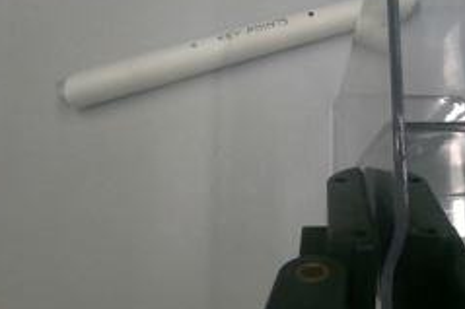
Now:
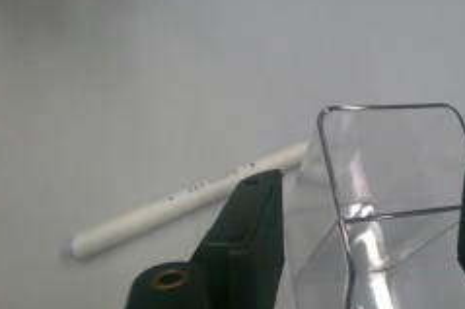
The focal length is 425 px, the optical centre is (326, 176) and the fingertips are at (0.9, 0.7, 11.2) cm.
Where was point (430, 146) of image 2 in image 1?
out of view
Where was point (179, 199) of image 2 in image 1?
[206, 48]
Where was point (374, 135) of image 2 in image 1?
out of view
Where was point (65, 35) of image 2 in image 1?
out of view
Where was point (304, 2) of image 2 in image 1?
out of view
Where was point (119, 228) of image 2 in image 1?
[127, 78]
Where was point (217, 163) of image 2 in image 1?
[261, 8]
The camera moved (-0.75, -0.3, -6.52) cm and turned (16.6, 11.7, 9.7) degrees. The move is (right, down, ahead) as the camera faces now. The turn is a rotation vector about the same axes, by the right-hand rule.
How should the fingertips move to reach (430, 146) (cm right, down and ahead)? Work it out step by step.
In image 1: out of view, so can't triangulate
Depth ~ 18.8 cm
Right of the camera = (x - centre x) * depth / focal length = (430 - 326) * 18.8 / 425 = 4.6 cm
Down from the camera = (y - centre y) * depth / focal length = (146 - 176) * 18.8 / 425 = -1.3 cm
From the fingertips = (right, down, depth) - fingertips = (4.6, -1.3, 18.8) - (0.9, 0.7, 11.2) = (3.7, -2.0, 7.6) cm
Is that point where the fingertips would close? no
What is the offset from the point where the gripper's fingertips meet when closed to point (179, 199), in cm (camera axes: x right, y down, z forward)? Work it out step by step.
In image 1: (206, 48)
Lens distortion: small
Corrected for the turn = (206, 48) rotated by (-16.6, -11.7, -9.7) degrees = (101, 200)
Shift in x = 101 - 179 = -78 px
Pixels from centre = 101 - 326 = -225 px
Depth = (focal length * move right - pixels from centre * move ahead) / shift = (425 * (-0.75) - (-225) * (-6.52)) / (-78) = (-318.75 - 1467) / (-78) = -1785.75 / (-78) = 22.9 cm
Right of the camera = (x - centre x) * depth / focal length = (179 - 326) * 22.9 / 425 = -7.9 cm
Down from the camera = (y - centre y) * depth / focal length = (199 - 176) * 22.9 / 425 = 1.2 cm
From the fingertips = (right, down, depth) - fingertips = (-7.9, 1.2, 22.9) - (0.9, 0.7, 11.2) = (-8.8, 0.5, 11.7) cm
Is that point where the fingertips would close? no
